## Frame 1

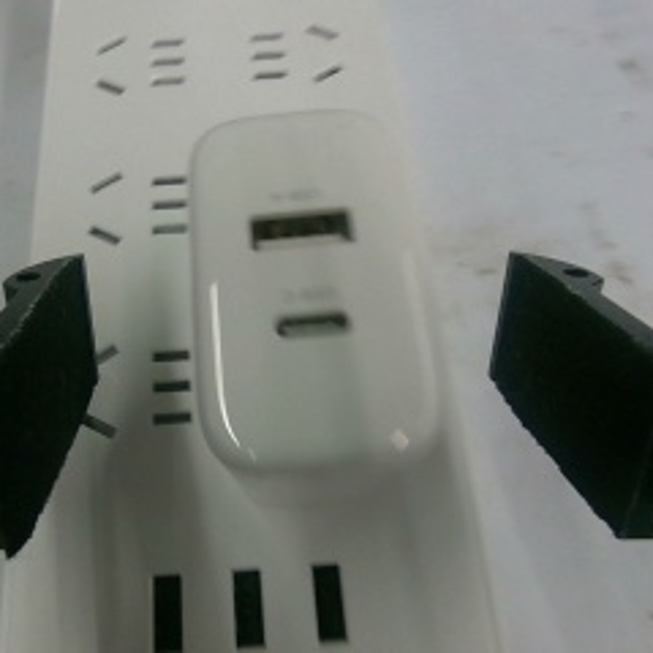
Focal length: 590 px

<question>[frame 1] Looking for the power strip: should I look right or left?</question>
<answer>left</answer>
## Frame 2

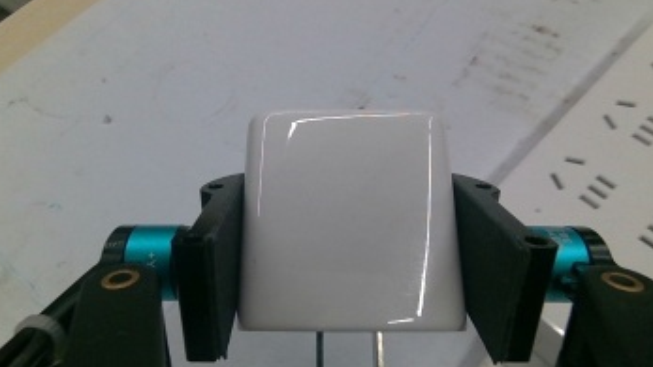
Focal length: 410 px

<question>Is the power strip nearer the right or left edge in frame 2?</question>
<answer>right</answer>
